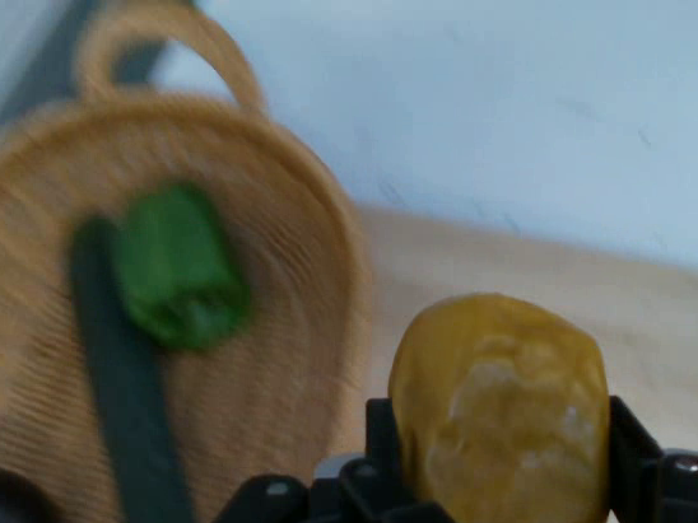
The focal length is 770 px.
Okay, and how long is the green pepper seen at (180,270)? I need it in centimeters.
9cm.
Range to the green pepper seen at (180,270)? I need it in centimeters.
40cm.
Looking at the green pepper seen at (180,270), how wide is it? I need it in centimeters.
6cm.
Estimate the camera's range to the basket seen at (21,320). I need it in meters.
0.48m.
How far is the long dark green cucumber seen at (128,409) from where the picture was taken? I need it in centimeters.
41cm.
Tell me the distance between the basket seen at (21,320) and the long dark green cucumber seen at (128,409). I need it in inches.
5in.
